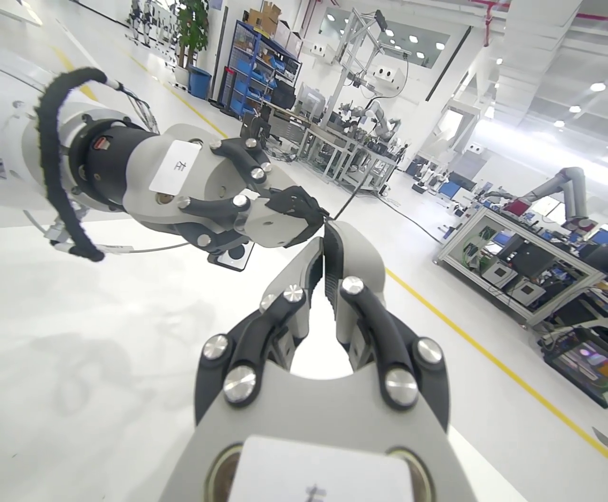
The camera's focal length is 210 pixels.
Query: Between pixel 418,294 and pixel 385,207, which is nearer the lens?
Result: pixel 418,294
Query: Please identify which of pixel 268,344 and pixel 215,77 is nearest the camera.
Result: pixel 268,344
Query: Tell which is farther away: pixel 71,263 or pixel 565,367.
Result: pixel 565,367
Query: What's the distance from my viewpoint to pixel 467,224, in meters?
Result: 2.71 meters
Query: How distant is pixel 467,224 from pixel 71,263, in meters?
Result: 3.28 meters
